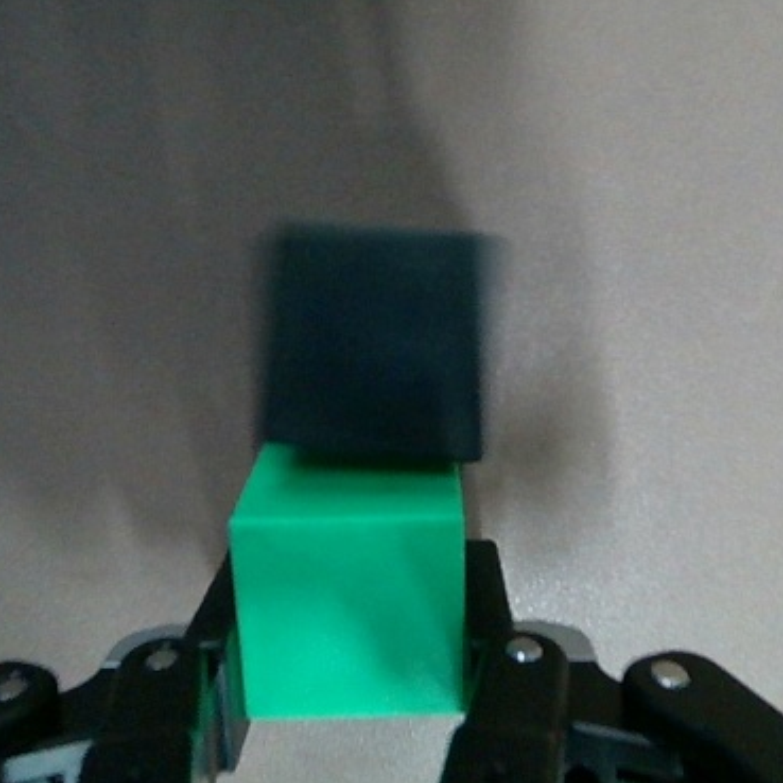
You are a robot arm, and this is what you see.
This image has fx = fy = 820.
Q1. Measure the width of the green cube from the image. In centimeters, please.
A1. Approx. 3.5 centimetres

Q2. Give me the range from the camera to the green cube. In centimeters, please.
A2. Approx. 12.5 centimetres

